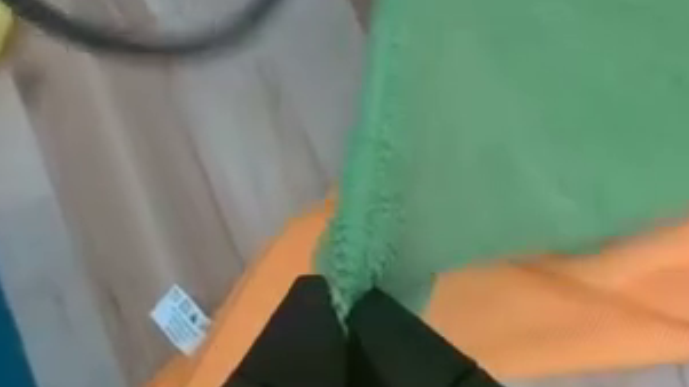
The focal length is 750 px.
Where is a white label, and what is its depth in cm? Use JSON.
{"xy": [177, 317], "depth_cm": 35.6}
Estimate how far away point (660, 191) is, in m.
0.295
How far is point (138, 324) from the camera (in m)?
0.360
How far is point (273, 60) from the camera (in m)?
0.363
